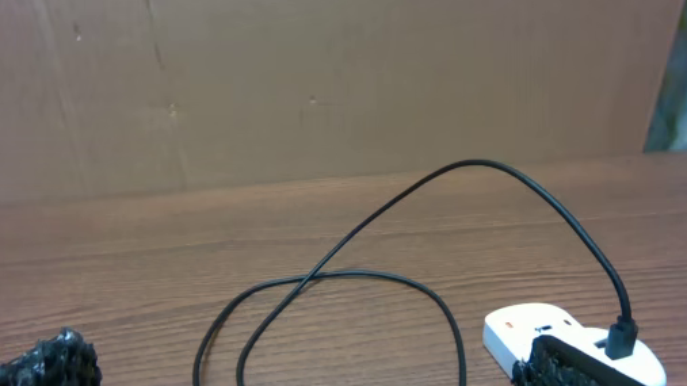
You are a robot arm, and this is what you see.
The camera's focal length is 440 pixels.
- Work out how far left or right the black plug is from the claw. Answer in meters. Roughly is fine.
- 0.17 meters right
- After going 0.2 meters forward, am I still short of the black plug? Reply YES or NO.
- NO
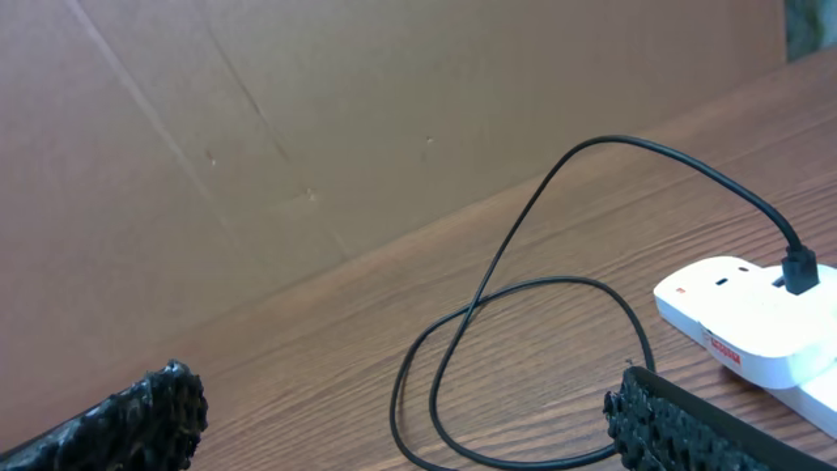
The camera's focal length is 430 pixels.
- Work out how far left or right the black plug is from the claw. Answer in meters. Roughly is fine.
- 0.19 meters right
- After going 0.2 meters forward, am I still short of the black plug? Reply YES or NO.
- NO
